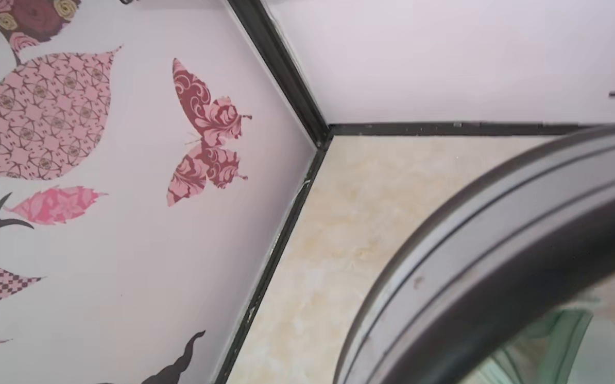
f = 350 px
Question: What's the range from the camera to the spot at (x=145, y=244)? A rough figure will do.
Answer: 45 centimetres

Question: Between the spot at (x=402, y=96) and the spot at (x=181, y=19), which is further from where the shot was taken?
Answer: The spot at (x=402, y=96)

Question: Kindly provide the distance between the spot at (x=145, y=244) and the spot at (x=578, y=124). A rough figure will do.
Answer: 60 centimetres

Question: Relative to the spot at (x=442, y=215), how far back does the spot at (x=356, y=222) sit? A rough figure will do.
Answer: 45 centimetres

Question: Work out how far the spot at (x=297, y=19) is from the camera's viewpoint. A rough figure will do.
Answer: 54 centimetres

